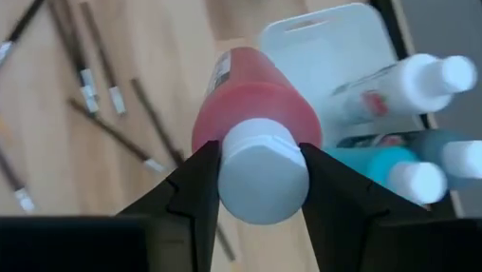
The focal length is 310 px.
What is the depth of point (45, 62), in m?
0.331
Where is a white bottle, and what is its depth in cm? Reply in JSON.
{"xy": [412, 87], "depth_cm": 24.8}
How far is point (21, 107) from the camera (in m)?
0.319
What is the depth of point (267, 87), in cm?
11.1
